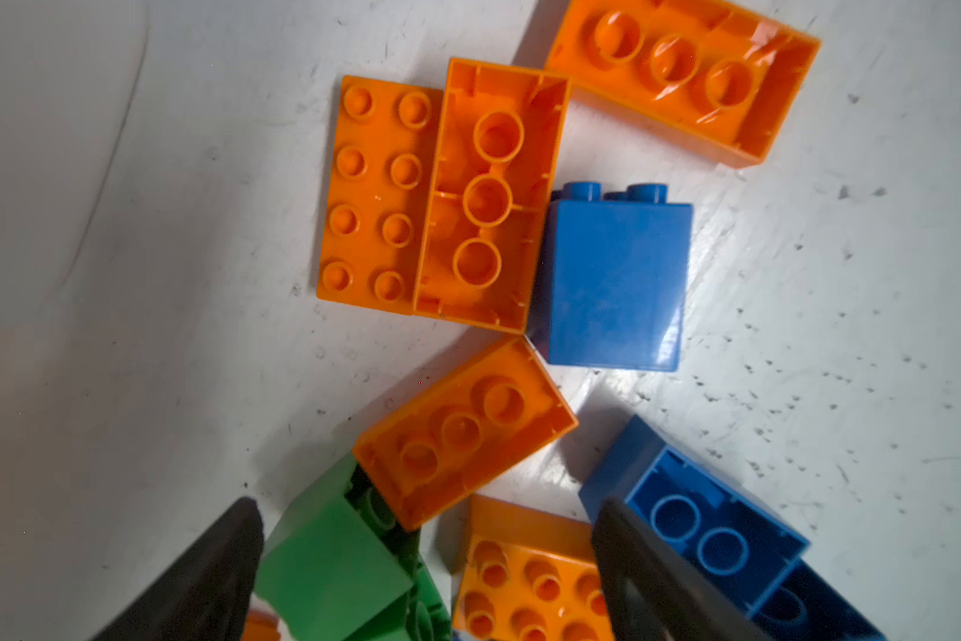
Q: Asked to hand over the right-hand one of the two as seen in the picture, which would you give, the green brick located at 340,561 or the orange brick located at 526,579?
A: the orange brick
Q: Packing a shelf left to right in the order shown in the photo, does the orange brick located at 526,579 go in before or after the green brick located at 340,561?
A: after
